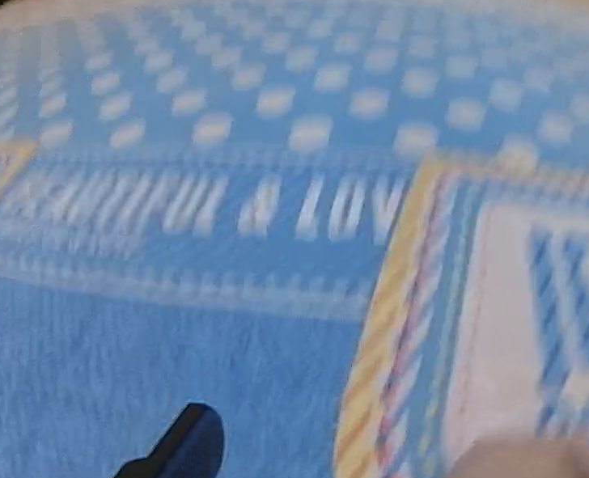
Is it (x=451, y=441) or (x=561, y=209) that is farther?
(x=561, y=209)

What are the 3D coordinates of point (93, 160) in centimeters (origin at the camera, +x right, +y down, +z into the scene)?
(-15.1, -5.8, 34.3)

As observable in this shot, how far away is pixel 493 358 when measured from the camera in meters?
0.20

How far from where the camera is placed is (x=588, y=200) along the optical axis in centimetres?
27.7

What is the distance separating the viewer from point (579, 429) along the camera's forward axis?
17.2cm

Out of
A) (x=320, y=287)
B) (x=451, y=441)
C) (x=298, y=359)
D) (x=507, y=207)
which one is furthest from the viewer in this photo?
(x=507, y=207)

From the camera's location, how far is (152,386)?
0.21 metres

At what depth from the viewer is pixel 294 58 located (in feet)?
1.45

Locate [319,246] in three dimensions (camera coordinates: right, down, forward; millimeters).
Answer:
(13, 4, 262)

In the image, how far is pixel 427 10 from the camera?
0.56 meters

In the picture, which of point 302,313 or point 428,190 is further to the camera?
point 428,190

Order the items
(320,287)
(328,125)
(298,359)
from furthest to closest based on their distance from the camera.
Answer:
(328,125) > (320,287) > (298,359)

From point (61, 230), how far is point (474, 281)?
0.24 m

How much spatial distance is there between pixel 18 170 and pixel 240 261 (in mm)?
224

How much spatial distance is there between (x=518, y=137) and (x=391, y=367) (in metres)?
0.22

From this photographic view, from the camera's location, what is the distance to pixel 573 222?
10.37 inches

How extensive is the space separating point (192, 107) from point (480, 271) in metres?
0.26

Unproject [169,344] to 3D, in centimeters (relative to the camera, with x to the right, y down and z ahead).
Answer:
(-5.9, 4.7, 22.3)

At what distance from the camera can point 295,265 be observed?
0.828 ft

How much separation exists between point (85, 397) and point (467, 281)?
193mm

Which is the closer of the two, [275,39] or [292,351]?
[292,351]

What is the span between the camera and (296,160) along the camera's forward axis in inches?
12.62

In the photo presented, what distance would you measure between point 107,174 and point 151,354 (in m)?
0.16
